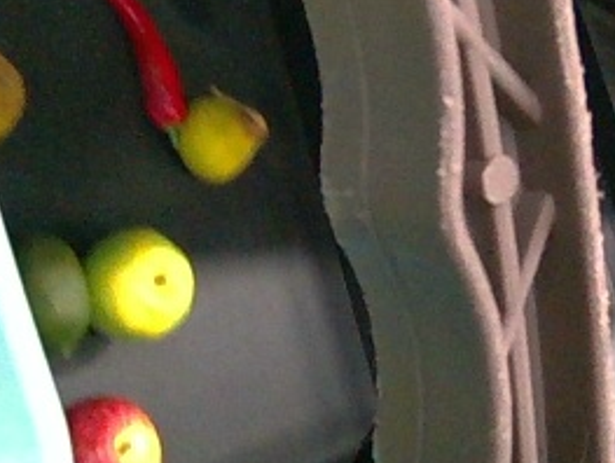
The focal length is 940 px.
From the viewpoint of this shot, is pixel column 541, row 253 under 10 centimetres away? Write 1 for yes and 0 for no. 1
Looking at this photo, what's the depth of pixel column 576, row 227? It's 6.8 centimetres away.
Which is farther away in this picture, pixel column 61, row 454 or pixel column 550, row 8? The more distant is pixel column 61, row 454.
